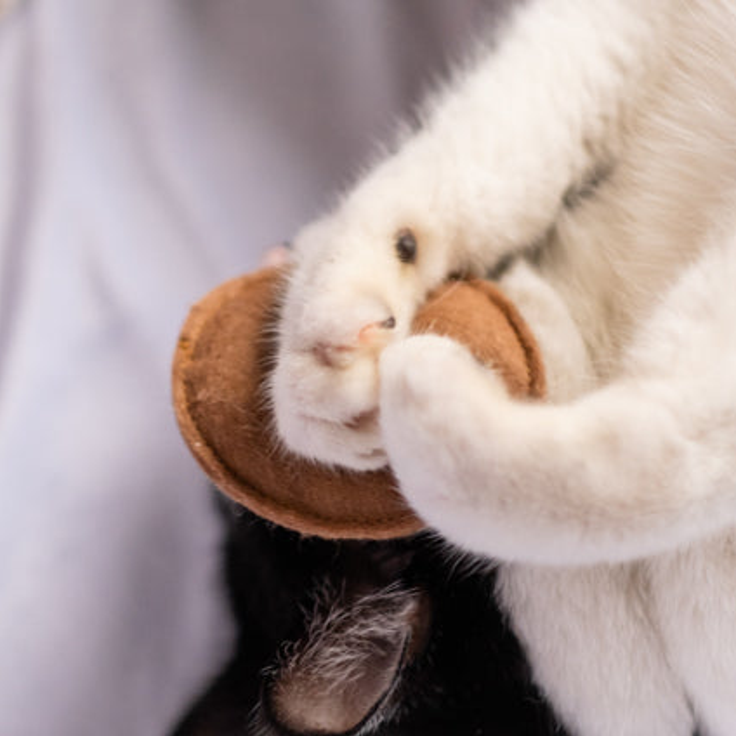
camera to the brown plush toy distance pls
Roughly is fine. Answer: Around 26 centimeters
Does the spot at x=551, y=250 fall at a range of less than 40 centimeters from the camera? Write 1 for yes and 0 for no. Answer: 1
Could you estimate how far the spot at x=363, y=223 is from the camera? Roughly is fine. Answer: Around 28 centimeters
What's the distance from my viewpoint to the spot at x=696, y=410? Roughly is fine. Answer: Around 23 centimeters
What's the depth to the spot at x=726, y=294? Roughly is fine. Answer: Around 24 centimeters
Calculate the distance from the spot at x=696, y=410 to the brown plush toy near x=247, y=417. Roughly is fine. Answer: Around 9 centimeters
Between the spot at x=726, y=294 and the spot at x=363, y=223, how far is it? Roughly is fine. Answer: Around 8 centimeters
